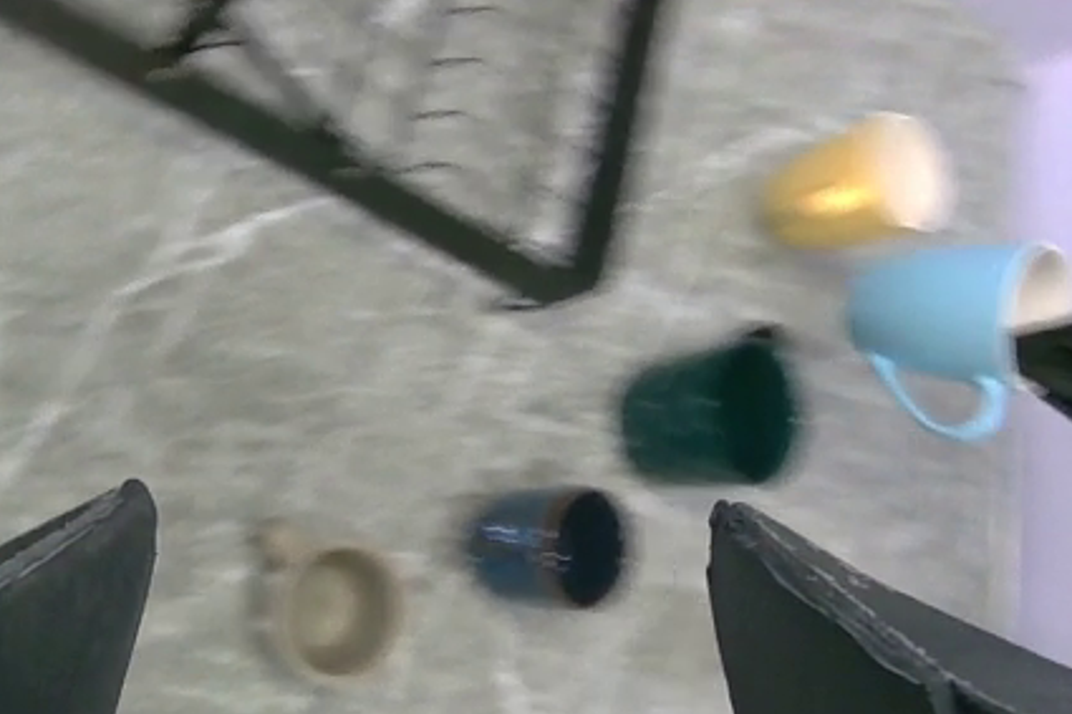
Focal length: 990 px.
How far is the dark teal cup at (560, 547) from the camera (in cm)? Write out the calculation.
True span ≈ 8.8 cm
Opposite edges: (467, 547), (629, 547)
Apparent span = 629 - 467 = 162 px
Distance = focal length × true span / apparent span = 990 × 8.8 / 162 = 53.8 cm
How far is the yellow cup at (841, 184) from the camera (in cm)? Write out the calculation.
True span ≈ 12.5 cm
Opposite edges: (764, 200), (947, 163)
Apparent span = √((947 - 764)² + (200 - 163)²) = 187 px
Distance = focal length × true span / apparent span = 990 × 12.5 / 187 = 66.2 cm
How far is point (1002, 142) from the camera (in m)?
0.930
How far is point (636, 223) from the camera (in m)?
0.656
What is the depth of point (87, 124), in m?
0.468
